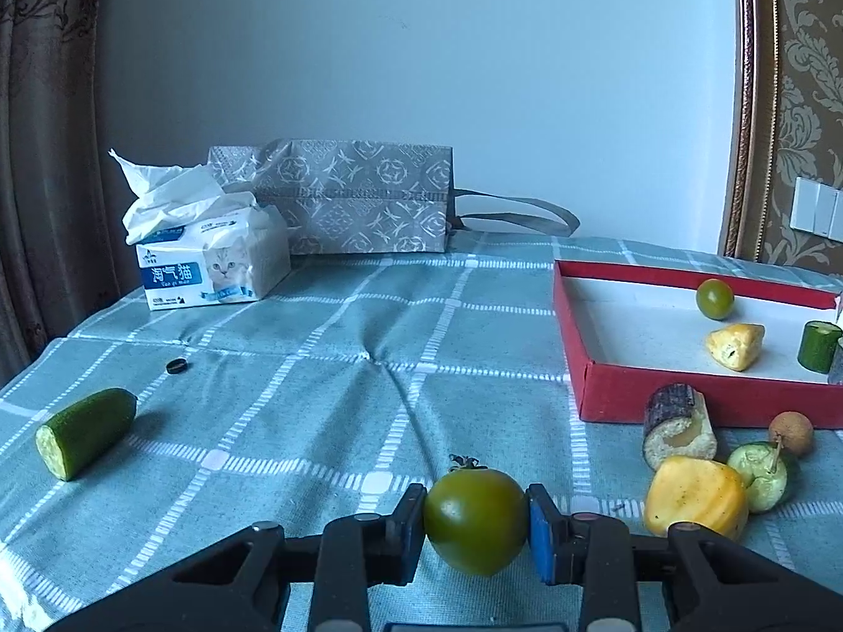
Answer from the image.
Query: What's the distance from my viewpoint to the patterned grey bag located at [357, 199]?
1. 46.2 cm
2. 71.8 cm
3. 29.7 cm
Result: 1
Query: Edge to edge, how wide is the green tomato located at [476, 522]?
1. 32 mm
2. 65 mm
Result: 1
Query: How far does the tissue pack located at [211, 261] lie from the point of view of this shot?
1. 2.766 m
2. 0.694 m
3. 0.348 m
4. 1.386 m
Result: 3
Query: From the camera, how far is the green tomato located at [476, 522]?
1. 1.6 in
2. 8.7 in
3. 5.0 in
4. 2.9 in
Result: 3
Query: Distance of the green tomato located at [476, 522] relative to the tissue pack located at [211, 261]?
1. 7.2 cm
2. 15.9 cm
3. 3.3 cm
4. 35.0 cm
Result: 4
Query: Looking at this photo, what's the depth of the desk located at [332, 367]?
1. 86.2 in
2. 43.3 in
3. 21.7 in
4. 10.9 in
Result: 4
